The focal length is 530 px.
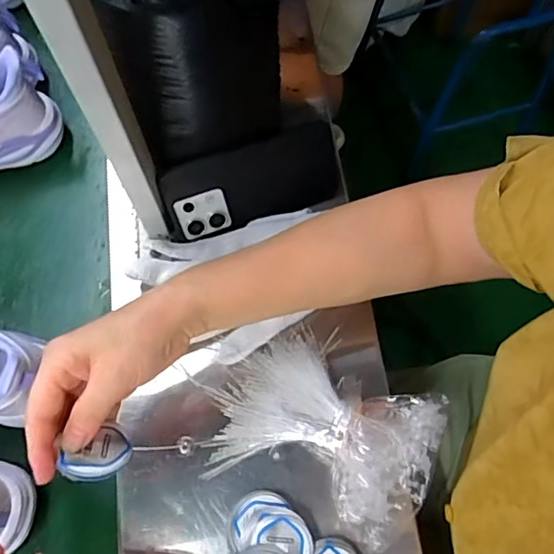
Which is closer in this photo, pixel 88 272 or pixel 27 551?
pixel 27 551

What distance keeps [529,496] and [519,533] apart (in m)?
0.027

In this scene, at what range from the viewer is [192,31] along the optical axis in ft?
1.322

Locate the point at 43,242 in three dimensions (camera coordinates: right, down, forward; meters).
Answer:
(-0.233, -0.034, 0.537)

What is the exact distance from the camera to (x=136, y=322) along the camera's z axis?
1.127 ft

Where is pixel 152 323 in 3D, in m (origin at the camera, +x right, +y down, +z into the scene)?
(-0.081, 0.031, 0.347)

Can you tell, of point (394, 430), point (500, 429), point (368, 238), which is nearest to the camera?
point (500, 429)

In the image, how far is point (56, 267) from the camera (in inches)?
20.80

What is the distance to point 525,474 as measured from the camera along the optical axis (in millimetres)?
329

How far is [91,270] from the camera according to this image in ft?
1.730

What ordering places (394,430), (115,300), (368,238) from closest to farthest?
(368,238), (394,430), (115,300)

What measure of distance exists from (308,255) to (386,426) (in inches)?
6.30

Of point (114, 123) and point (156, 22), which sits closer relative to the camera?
point (114, 123)

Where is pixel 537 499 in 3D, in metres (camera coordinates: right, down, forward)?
(0.169, 0.144, 0.329)

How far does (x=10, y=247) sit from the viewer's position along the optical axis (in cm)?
53.3

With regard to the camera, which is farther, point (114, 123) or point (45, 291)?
point (45, 291)

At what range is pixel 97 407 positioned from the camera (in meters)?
0.333

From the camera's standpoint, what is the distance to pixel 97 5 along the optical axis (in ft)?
1.258

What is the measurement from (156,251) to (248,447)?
0.193 meters

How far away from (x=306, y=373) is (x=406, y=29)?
128.8 centimetres

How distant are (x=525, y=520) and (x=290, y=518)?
16.8 centimetres

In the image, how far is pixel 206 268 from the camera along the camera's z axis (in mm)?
364

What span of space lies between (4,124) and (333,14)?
0.584 m
